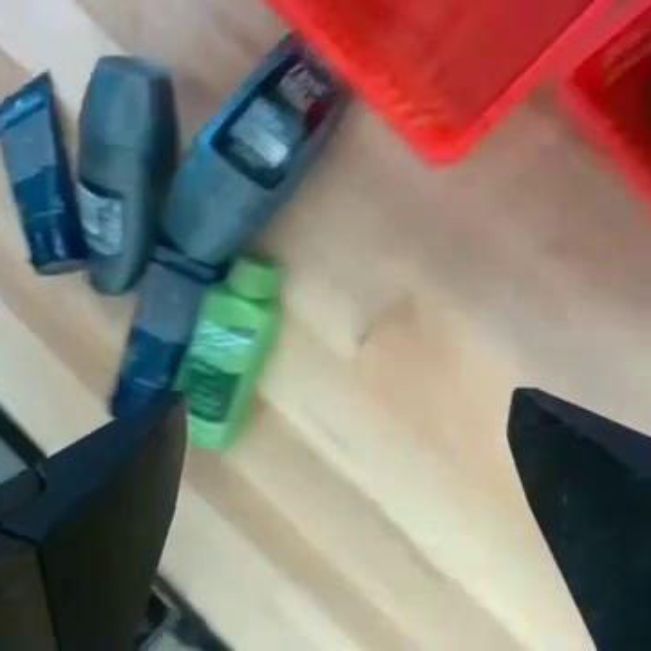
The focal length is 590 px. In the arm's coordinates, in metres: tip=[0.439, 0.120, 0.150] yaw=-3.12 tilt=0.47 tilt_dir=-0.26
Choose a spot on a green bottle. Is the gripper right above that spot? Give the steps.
Green bottle: at (241, 317)
Where the gripper would land: (493, 292)
Offset right in the picture ≈ -0.106 m
Offset up in the picture ≈ -0.017 m
Picture right, in the arm's axes = (cos(yaw), sin(yaw)) = (cos(-3.12), sin(-3.12)) = (-1.000, -0.022)
Picture up, in the arm's axes = (-sin(yaw), cos(yaw)) = (0.022, -1.000)
Move = offset right × picture right + offset up × picture up = -0.106 × (-1.000, -0.022) + (-0.017) × (0.022, -1.000) = (0.106, 0.019) m
Goal = tip + move = (0.439, 0.120) + (0.106, 0.019) = (0.545, 0.139) m
Distance to move = √(0.106² + 0.019²) = 0.108 m
Lined up (within 0.02 m)? 0.108 ≥ 0.02, so no
